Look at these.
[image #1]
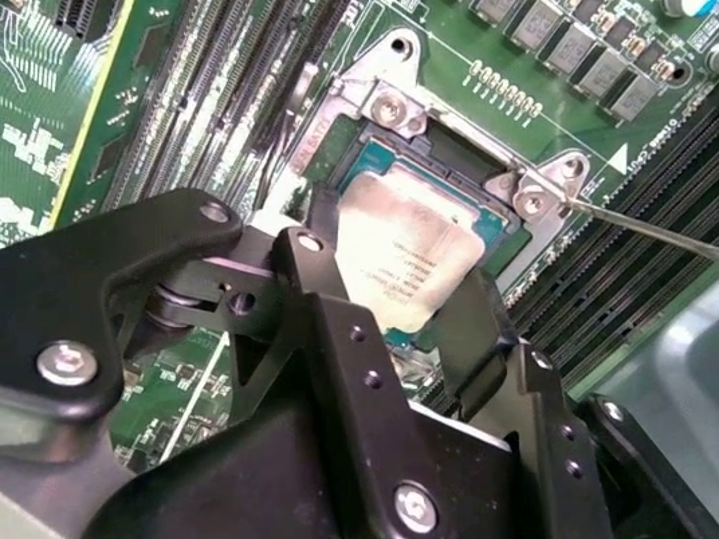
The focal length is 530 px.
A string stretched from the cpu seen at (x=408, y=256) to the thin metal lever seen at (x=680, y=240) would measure 0.07 m.
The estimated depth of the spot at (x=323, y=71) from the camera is 0.13 m.
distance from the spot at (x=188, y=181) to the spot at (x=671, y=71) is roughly 0.13 m
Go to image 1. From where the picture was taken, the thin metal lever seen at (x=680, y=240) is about 0.11 m away.
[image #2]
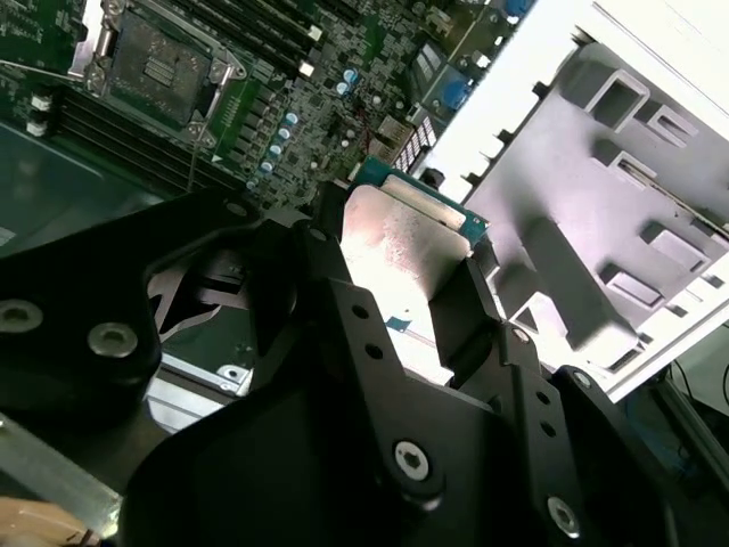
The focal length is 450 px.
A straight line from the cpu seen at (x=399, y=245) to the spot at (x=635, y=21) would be 0.27 m long.
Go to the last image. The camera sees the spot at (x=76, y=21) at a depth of 0.29 m.
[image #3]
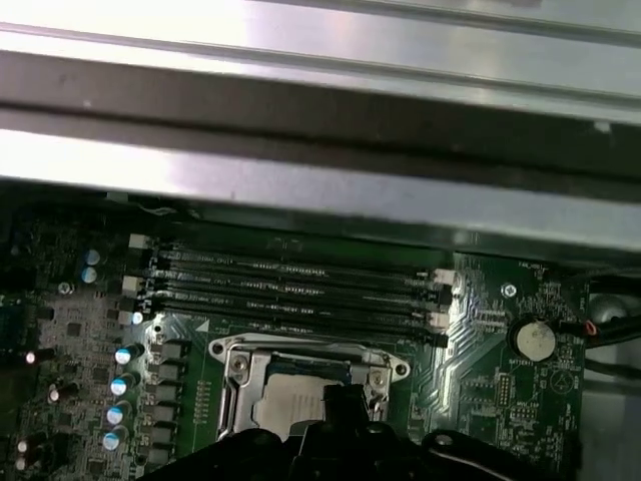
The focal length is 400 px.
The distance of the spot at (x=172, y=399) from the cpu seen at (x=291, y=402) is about 0.06 m.
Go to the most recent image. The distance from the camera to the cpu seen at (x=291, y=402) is 0.19 m.
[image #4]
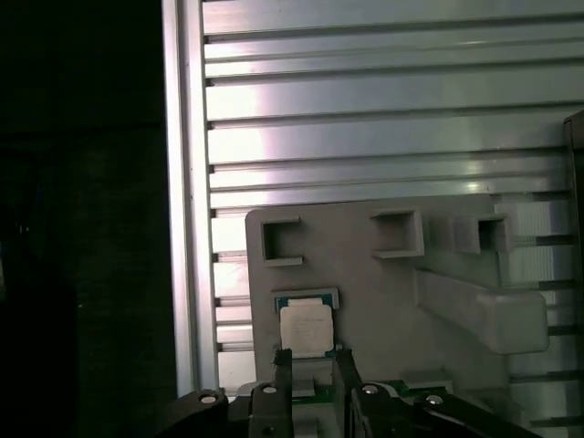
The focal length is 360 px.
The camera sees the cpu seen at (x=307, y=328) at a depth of 0.30 m.
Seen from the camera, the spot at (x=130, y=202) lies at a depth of 1.16 m.
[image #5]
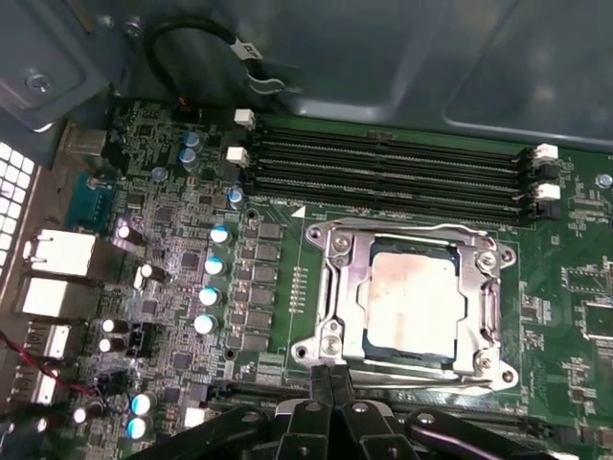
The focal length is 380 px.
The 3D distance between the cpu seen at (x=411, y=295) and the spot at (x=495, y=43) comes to 0.11 m.
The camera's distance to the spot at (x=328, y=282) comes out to 0.18 m.
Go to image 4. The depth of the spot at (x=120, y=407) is 1.14 m.
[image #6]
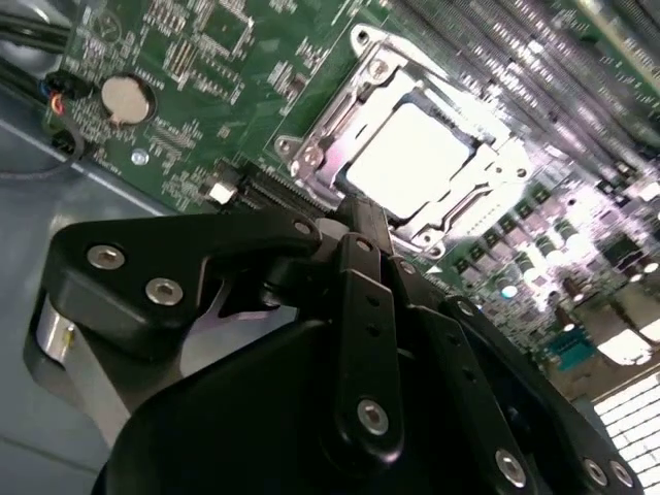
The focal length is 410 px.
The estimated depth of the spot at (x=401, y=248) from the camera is 0.21 m.
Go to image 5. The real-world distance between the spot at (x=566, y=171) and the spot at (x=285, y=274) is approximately 0.16 m.
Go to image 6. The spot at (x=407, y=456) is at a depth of 0.07 m.
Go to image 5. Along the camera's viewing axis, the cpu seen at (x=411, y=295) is 0.17 m out.
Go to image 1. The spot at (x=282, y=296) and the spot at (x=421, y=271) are 0.06 m apart.
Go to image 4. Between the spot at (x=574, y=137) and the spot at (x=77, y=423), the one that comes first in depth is the spot at (x=574, y=137).
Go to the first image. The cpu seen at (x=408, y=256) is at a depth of 0.15 m.
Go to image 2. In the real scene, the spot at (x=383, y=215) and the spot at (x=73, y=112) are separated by 0.29 m, point to point.
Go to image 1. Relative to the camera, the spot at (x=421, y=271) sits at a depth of 0.15 m.
